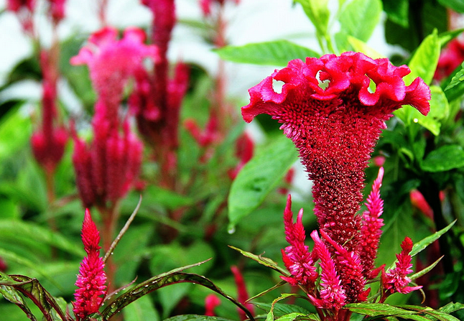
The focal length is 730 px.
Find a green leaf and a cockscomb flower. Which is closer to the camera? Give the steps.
Green leaf: pixel (266, 53), depth ≈ 53.1 cm
Cockscomb flower: pixel (337, 125), depth ≈ 39.3 cm
Compare the depths: 39.3 < 53.1
Closer to the camera: cockscomb flower
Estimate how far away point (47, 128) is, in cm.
92.6
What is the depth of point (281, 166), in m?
0.52
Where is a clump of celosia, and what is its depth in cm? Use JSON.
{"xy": [107, 125], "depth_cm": 69.9}
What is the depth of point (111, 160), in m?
0.69
